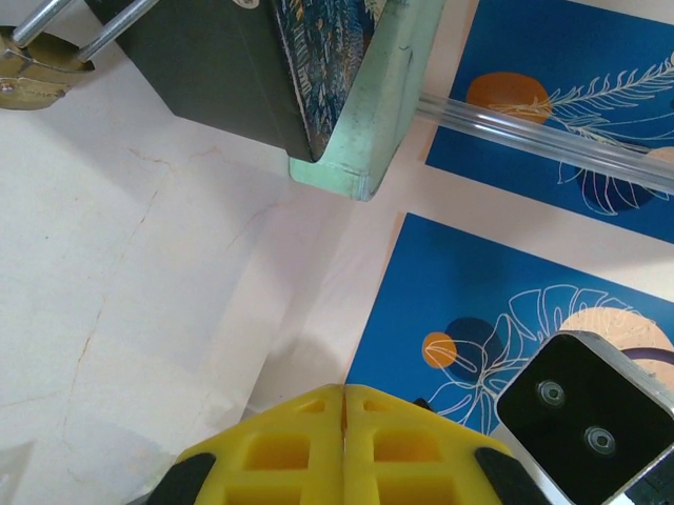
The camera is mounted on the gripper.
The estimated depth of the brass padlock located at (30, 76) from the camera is 124 millimeters.
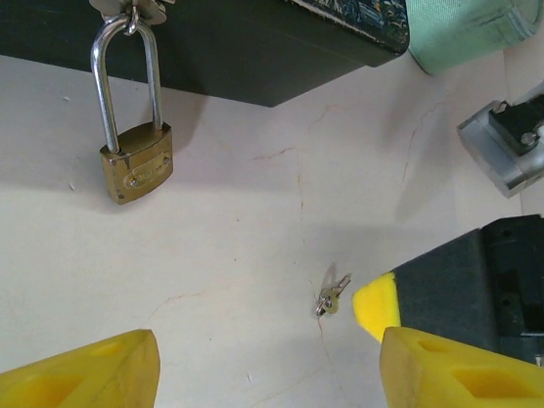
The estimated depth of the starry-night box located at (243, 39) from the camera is 145 millimeters.
